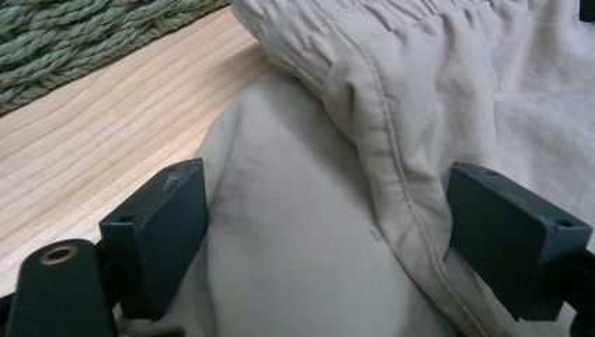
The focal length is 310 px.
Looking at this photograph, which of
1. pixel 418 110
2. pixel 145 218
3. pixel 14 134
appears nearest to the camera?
pixel 145 218

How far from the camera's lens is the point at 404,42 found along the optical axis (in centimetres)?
8.8

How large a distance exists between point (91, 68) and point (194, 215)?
91mm

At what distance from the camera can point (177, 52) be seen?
0.453 ft

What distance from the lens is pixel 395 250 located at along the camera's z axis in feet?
0.276

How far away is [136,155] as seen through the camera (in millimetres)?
113

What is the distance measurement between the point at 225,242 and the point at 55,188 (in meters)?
0.068

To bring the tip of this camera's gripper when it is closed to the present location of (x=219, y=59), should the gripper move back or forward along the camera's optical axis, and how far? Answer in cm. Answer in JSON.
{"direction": "forward", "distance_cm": 2.4}

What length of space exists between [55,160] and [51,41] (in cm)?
4.4

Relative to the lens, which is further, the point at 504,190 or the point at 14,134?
the point at 14,134

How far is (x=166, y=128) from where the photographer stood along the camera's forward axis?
119mm

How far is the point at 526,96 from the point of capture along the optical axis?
0.373 ft

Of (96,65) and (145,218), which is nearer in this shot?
(145,218)

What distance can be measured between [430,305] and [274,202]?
0.051 metres

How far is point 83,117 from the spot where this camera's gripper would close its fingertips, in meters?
0.099

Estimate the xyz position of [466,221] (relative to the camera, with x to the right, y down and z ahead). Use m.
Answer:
(0.045, 0.014, 0.081)

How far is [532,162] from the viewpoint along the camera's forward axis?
99mm

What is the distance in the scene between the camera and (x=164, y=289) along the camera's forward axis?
0.071 m

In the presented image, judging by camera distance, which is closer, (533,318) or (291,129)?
(533,318)

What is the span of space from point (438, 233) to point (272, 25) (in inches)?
2.99

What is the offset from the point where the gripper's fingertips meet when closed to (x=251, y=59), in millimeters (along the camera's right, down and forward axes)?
(-30, -57, 24)

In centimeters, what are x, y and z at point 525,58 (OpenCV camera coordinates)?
(9.3, -4.5, 12.4)

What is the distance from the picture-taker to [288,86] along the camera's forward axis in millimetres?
110

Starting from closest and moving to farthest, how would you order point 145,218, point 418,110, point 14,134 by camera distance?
point 145,218 < point 418,110 < point 14,134

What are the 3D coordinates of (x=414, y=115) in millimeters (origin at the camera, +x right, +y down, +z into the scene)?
(32, -15, 84)

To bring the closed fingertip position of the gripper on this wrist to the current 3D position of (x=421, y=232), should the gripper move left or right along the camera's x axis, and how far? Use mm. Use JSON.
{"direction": "right", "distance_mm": 24}
